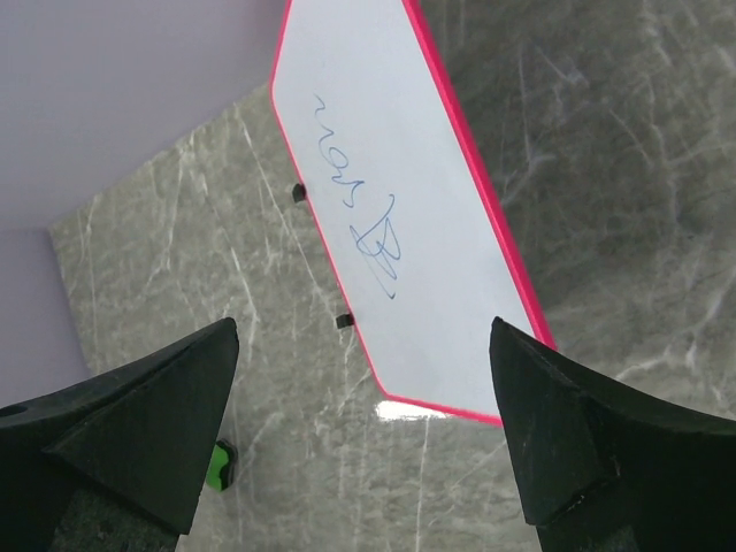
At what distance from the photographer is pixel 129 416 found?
86mm

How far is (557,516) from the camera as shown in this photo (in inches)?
3.59

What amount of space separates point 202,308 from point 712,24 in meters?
0.623

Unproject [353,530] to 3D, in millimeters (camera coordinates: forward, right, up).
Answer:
(552, -29, -316)

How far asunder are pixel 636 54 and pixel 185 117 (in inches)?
19.43

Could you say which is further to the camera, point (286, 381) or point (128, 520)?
point (286, 381)

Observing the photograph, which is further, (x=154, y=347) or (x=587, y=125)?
(x=154, y=347)

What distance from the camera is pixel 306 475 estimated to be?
1.902ft

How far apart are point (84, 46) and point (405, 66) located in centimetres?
32.1

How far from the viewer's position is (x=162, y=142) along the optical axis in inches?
24.21

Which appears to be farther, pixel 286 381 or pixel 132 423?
pixel 286 381

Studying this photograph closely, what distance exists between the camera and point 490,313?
249mm

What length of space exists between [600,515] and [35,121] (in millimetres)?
615

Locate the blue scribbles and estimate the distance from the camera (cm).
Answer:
(374, 247), 36.5 cm

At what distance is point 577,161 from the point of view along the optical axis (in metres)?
0.370

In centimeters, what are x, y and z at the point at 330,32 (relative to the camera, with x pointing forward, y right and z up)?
(30.5, -3.2, 16.4)

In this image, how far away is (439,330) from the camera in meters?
0.310

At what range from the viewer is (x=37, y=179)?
0.635 m
